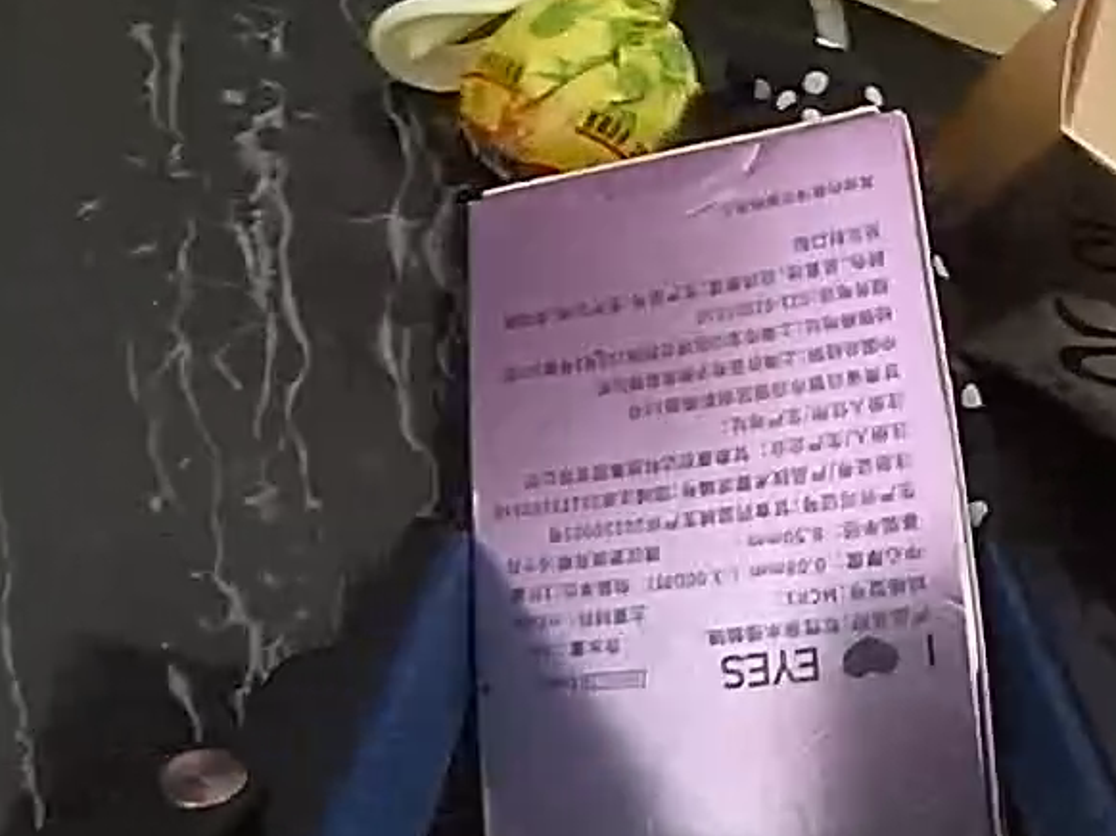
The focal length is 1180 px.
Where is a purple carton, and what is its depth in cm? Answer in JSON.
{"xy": [737, 760], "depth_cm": 10.1}
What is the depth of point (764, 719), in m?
0.10
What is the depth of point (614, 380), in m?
0.12
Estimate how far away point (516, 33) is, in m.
0.13
